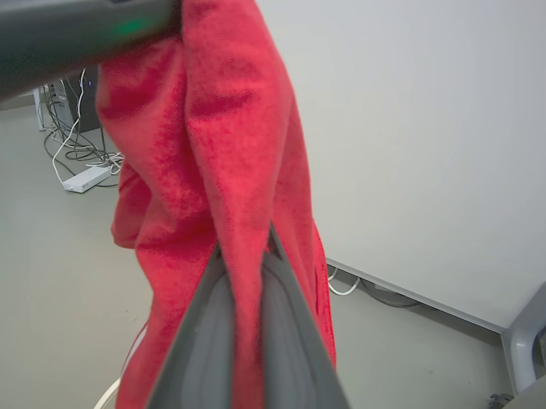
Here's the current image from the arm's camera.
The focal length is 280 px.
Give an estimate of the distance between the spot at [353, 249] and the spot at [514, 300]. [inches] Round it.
13
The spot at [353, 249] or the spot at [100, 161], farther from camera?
spot at [100, 161]
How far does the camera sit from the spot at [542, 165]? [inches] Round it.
19
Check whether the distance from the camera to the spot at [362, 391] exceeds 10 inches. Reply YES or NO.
YES
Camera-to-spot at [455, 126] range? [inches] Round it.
20
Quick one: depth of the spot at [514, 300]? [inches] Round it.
24
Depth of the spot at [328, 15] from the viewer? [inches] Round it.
21
